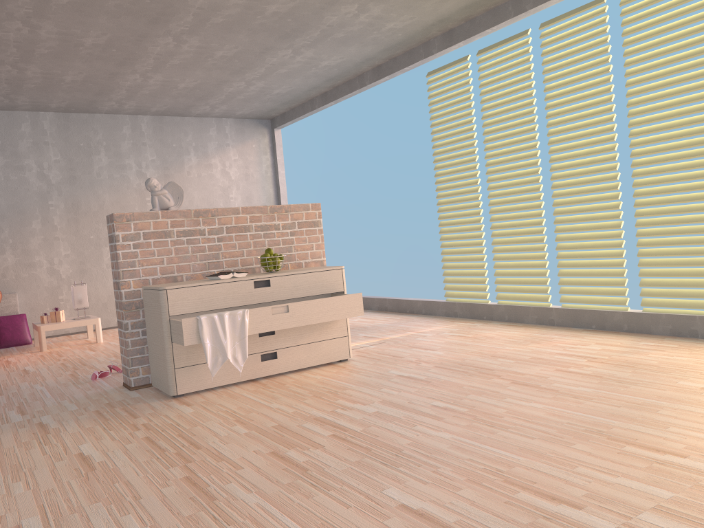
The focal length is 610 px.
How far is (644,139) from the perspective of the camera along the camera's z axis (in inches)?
152

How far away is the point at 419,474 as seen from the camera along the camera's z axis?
6.46 feet

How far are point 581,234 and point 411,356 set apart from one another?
155 cm

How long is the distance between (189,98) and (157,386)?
13.4 ft

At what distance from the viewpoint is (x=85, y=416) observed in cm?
311

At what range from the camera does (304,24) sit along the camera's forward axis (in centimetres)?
472

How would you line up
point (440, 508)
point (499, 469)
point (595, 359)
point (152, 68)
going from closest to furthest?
point (440, 508) → point (499, 469) → point (595, 359) → point (152, 68)

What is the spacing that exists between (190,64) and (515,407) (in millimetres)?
4307

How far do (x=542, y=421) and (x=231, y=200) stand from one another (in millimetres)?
6087

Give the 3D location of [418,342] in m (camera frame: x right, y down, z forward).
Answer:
(0.48, 0.56, 4.39)

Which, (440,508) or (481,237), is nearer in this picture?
(440,508)

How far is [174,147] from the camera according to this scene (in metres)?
7.45

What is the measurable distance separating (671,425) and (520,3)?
3419 mm

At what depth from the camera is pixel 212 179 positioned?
770 cm

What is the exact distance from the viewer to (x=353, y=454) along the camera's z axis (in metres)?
2.21

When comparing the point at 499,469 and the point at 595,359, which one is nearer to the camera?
the point at 499,469

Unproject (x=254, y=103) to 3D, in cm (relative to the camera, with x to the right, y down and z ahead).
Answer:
(-114, -188, 716)

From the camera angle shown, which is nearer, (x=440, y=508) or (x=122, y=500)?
(x=440, y=508)

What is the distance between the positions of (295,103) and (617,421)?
19.3ft

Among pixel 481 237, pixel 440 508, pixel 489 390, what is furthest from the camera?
pixel 481 237

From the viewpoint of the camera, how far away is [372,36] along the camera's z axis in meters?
5.14

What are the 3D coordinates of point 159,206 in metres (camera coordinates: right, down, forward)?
(-1.20, -0.36, 3.80)

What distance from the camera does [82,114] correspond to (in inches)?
271
